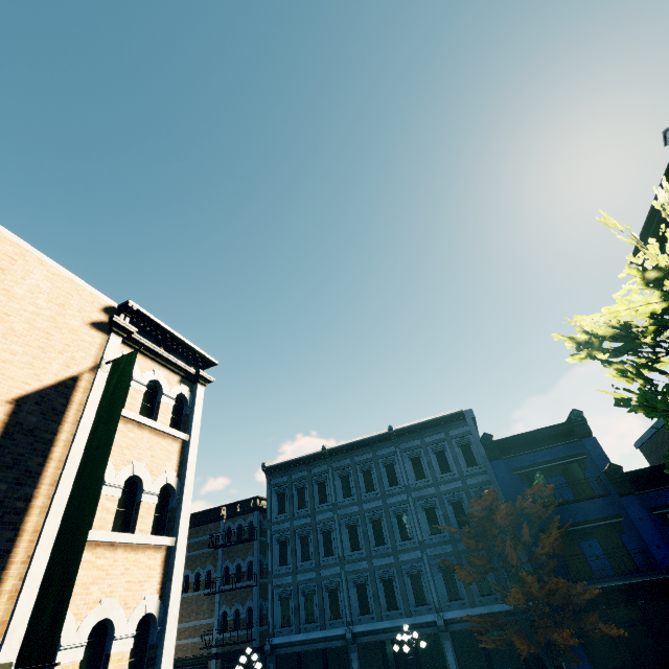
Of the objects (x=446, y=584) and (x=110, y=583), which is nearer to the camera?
(x=110, y=583)

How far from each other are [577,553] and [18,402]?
73.2ft

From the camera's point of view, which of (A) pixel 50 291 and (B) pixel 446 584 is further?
(B) pixel 446 584

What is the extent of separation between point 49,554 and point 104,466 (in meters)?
1.49

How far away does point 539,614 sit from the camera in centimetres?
1442

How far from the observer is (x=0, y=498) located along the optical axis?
5.26 m

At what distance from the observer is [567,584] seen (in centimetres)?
1388

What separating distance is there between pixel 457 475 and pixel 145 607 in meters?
17.9

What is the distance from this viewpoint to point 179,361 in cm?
991

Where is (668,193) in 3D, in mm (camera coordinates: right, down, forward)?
(7512, -3162, 7523)

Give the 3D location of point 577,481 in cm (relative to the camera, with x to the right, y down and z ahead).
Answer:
(1285, 777, 1769)

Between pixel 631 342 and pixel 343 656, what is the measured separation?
20822 millimetres

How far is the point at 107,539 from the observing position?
6.50 meters

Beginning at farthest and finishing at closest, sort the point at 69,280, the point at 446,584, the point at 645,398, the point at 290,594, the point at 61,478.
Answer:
the point at 290,594 > the point at 446,584 > the point at 69,280 > the point at 645,398 > the point at 61,478

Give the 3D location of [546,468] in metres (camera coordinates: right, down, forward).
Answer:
(11.58, 7.35, 18.30)

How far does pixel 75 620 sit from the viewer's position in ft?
18.6

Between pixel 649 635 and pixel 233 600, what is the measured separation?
22326 mm

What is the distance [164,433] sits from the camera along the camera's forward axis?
8.75 m

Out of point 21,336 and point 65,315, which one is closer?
point 21,336

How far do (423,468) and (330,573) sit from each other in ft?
27.5

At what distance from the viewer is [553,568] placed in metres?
15.9

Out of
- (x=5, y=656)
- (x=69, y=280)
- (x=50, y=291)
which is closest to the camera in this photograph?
(x=5, y=656)

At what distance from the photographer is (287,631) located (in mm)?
19531
